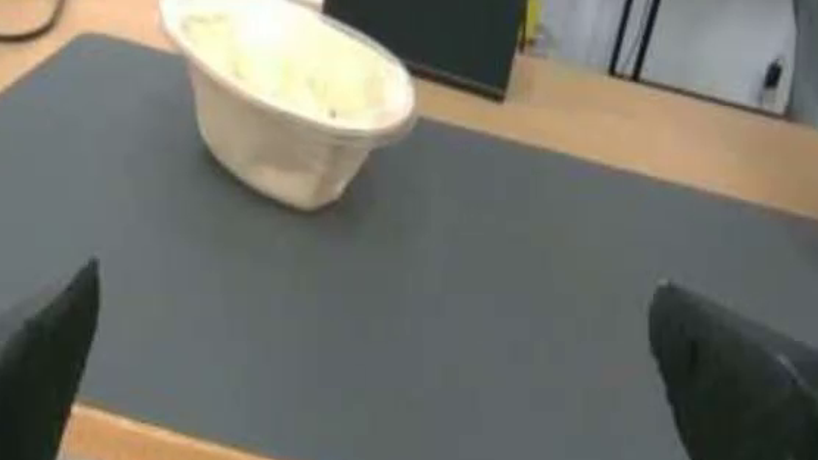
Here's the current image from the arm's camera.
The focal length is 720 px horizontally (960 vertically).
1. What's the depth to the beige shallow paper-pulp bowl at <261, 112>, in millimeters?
Estimated at 438 millimeters.
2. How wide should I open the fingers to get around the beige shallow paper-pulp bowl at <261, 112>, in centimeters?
Looks like 14.0 centimeters.
